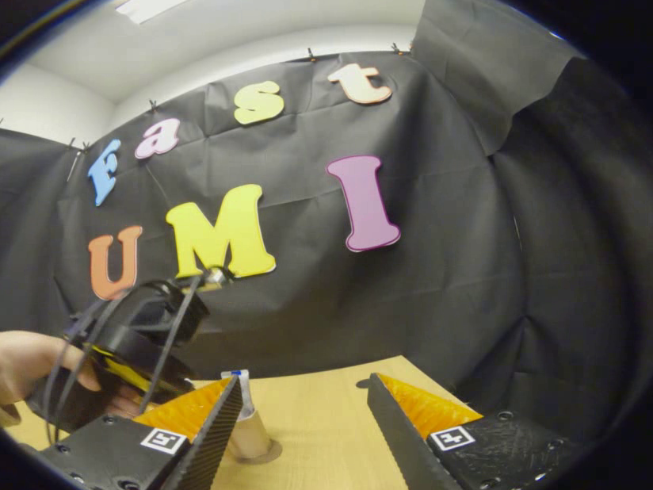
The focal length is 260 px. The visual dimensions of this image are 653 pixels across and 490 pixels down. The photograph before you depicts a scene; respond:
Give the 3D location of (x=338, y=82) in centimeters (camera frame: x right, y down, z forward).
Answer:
(7.0, -79.7, 87.5)

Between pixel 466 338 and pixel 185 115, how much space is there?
59.09 inches

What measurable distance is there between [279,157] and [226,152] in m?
0.225

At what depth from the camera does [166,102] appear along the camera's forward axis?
0.950 metres

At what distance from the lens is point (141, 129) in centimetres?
91.9

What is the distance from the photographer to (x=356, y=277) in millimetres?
685

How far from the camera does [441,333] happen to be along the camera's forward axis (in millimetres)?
632

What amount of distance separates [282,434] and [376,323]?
16.69 inches

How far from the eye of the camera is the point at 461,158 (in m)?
0.699

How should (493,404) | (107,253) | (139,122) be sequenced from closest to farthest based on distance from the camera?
(493,404) < (107,253) < (139,122)

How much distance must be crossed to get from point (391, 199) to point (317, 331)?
0.477m

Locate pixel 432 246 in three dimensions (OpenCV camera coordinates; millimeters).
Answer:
(300, 2, 675)

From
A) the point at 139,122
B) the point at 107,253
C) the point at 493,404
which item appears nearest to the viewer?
the point at 493,404

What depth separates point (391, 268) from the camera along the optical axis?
680mm

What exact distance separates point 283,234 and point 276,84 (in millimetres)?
825

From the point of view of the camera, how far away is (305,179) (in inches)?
30.32

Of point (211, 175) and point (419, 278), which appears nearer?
point (419, 278)

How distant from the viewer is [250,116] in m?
0.885

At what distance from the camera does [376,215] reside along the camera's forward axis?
0.700 m

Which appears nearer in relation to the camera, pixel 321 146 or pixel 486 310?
pixel 486 310

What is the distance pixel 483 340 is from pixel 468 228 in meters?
0.378

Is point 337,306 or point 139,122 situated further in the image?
point 139,122

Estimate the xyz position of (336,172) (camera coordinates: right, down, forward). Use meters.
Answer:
(0.033, -0.250, 0.742)
